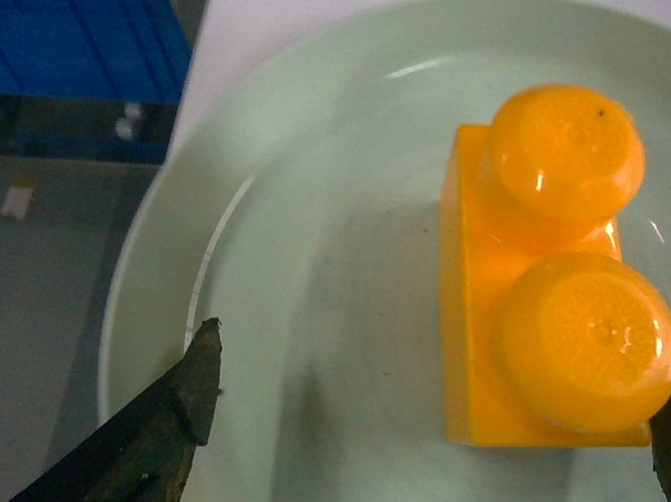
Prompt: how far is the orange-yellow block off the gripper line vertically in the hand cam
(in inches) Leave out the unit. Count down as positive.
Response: -0.8

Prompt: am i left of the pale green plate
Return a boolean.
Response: False

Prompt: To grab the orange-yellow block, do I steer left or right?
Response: right

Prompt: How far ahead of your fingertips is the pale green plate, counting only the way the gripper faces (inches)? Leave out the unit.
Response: 2.0

